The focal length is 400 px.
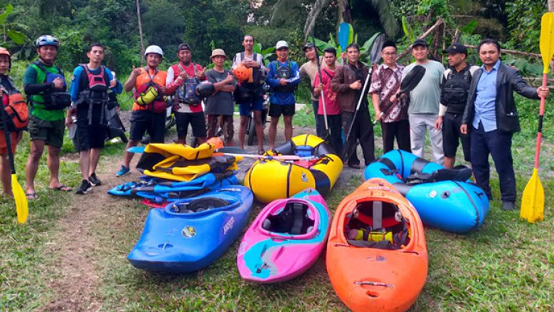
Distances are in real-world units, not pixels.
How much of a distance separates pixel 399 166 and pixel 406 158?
0.47ft

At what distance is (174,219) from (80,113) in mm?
2289

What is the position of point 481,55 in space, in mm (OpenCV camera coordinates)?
(2154, -1056, 4263)

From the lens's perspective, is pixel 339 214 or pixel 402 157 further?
pixel 402 157

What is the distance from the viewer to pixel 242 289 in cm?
303

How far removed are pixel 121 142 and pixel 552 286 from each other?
23.2 ft

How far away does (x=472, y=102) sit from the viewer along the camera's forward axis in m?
4.38

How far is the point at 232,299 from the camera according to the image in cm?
294

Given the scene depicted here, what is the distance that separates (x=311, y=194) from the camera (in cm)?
409

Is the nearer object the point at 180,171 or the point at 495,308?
the point at 495,308

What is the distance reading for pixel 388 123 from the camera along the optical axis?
5.37 meters

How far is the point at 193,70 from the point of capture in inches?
222

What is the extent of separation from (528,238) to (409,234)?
1.35m

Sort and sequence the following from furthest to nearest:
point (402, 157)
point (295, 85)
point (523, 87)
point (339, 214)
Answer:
point (295, 85), point (402, 157), point (523, 87), point (339, 214)

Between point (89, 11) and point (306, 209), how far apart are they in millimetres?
24154

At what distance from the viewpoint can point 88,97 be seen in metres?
4.72

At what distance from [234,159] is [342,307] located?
267 cm

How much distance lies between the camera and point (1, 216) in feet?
12.9

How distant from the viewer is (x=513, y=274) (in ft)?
10.4

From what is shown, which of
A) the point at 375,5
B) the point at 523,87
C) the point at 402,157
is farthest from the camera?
the point at 375,5

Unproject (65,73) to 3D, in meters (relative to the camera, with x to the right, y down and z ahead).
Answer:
(-7.45, -2.92, 13.81)

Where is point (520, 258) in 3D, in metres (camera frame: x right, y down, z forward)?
(2.03, 0.85, 3.40)

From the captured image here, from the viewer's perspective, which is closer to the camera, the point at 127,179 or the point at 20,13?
the point at 127,179
